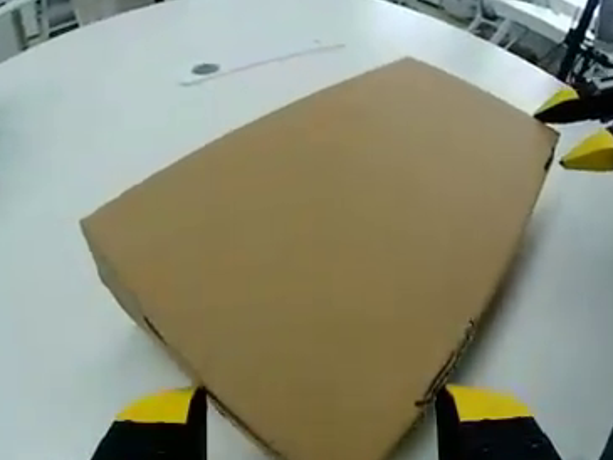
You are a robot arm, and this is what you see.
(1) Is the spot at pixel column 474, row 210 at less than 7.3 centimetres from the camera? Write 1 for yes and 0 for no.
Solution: 0
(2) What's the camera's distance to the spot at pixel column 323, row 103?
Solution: 20.2 centimetres
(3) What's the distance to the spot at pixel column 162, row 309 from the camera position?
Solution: 11.3 centimetres
